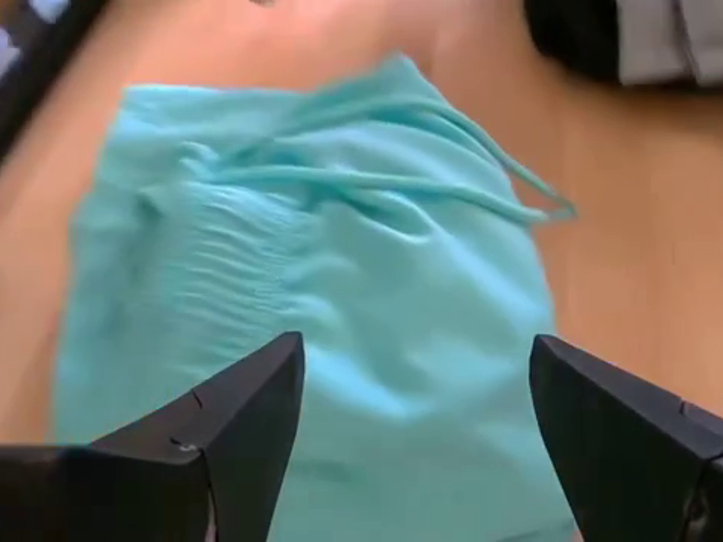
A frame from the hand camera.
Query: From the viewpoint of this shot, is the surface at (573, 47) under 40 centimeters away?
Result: yep
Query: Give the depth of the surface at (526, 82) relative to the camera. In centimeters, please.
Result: approximately 34.1 centimeters
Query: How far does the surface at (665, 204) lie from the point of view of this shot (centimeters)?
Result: approximately 28.5 centimeters
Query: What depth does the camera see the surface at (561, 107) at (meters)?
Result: approximately 0.327 meters
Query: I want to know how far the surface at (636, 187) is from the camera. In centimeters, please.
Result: approximately 29.2 centimeters
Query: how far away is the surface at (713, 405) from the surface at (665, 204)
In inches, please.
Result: approximately 4.7 inches
